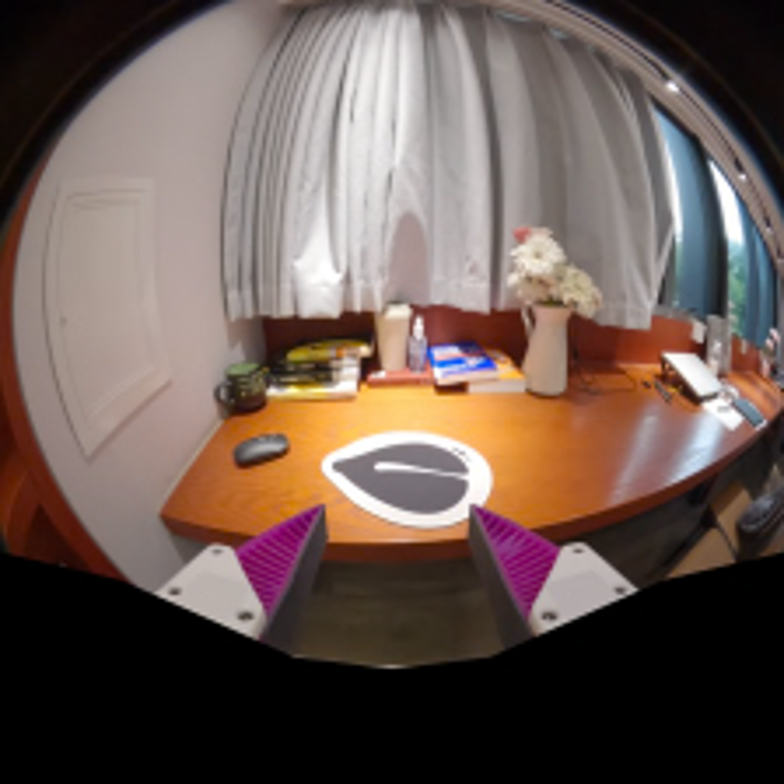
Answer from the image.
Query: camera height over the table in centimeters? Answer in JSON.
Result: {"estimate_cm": 32.2}
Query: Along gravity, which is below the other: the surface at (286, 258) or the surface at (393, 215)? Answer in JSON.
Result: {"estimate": "surface at (286, 258)"}
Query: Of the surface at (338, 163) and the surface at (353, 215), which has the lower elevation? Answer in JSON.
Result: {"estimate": "surface at (353, 215)"}
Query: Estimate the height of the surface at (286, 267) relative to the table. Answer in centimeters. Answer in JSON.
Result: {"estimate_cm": 30.2}
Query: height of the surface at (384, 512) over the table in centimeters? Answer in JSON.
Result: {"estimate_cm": 0.0}
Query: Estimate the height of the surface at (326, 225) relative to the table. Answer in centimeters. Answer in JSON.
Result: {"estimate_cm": 38.7}
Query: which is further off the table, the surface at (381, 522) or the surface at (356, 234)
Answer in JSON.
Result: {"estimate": "surface at (356, 234)"}
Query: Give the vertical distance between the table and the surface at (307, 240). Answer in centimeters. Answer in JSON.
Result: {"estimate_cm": 35.6}
